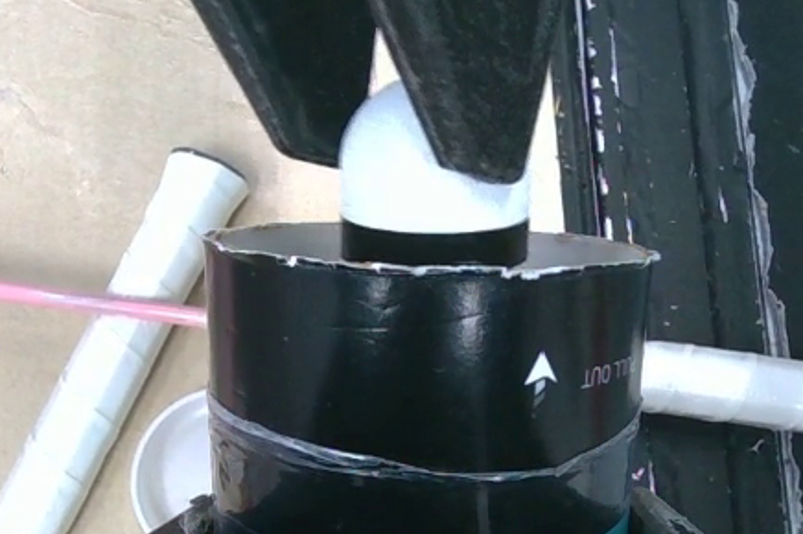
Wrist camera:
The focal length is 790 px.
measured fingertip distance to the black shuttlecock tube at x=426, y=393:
2.4 in
